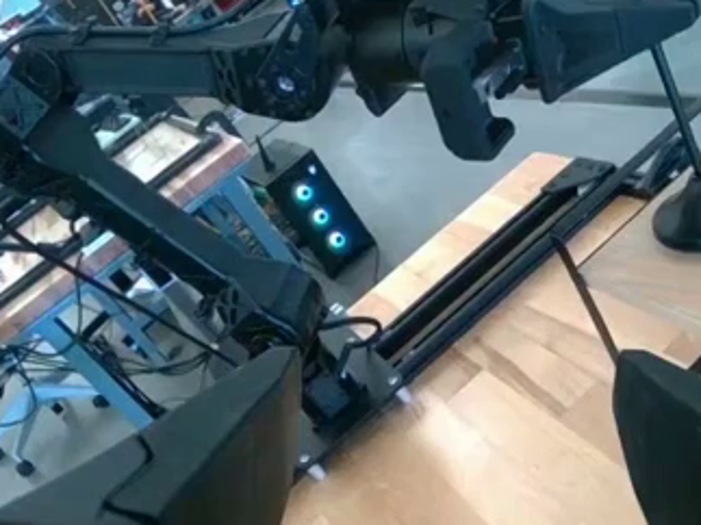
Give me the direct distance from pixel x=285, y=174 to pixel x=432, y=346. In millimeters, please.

2032 mm.

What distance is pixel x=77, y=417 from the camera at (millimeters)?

3157 mm.

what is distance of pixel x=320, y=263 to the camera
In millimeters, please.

2791 mm.

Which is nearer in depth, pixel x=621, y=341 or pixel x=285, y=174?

Pixel x=621, y=341.

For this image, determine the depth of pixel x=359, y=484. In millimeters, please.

613 mm.

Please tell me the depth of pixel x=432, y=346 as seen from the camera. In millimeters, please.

686 mm.

